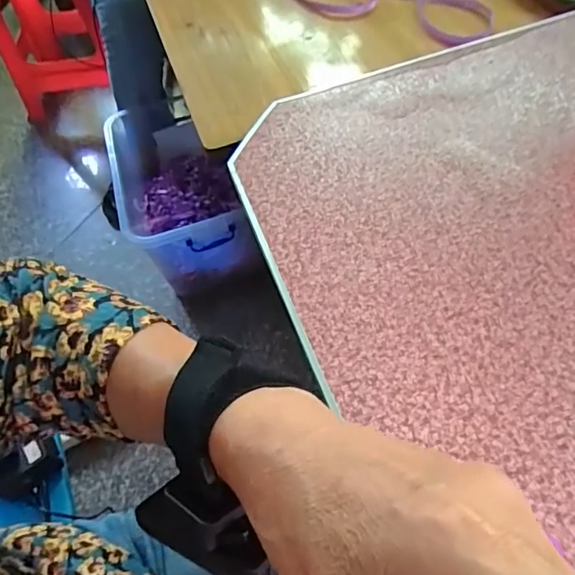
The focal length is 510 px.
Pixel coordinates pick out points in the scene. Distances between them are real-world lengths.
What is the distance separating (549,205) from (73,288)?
35.6cm

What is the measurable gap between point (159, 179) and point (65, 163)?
0.528 m

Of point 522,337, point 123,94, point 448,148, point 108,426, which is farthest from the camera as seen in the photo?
point 123,94

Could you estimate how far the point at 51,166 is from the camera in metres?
1.655

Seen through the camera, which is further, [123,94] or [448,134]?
[123,94]

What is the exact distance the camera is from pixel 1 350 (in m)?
0.278

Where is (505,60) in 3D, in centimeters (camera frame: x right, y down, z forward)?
(22.7, -23.7, 49.8)

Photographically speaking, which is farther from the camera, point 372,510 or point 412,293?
point 412,293

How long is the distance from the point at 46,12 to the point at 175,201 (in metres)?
1.069

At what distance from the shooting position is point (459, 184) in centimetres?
41.9

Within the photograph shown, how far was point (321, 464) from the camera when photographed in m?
0.172

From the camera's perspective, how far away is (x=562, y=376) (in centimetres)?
32.3

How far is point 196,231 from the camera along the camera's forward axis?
108.0 cm

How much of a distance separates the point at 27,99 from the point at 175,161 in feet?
2.848

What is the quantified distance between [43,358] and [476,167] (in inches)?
14.06

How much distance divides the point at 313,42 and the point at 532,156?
0.382m

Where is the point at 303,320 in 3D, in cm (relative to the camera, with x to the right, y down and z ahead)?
(1.2, 2.3, 37.0)

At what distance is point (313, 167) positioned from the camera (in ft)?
1.478

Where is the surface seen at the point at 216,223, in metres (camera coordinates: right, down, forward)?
(-0.145, -0.137, 1.064)

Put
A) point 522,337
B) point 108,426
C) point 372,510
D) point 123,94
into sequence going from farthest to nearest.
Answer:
point 123,94
point 522,337
point 108,426
point 372,510

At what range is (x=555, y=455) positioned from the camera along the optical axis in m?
0.300

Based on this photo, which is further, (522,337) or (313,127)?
(313,127)

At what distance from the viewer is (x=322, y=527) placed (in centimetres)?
15.8
